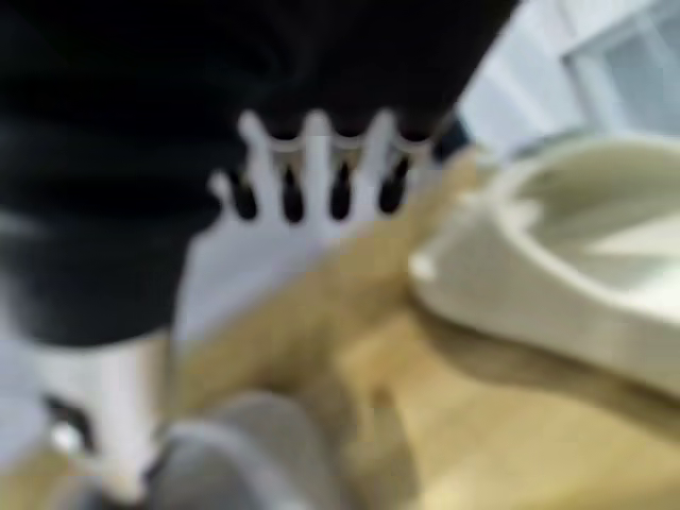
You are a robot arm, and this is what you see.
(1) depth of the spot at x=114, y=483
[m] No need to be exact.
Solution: 0.15
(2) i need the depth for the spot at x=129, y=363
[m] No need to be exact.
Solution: 0.12
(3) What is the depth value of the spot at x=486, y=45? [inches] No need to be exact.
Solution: 3
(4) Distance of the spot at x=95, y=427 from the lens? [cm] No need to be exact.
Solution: 13
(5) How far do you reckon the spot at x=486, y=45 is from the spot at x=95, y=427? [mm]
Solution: 176
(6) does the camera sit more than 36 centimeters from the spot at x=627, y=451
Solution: No
